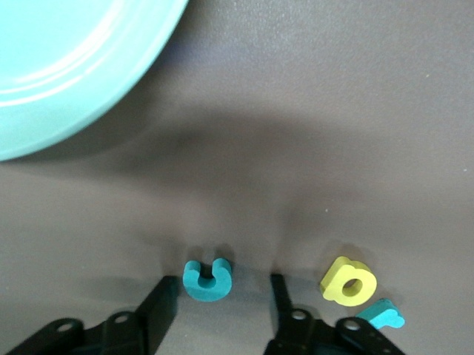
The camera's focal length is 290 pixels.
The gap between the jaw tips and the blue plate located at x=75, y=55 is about 13.4 cm.
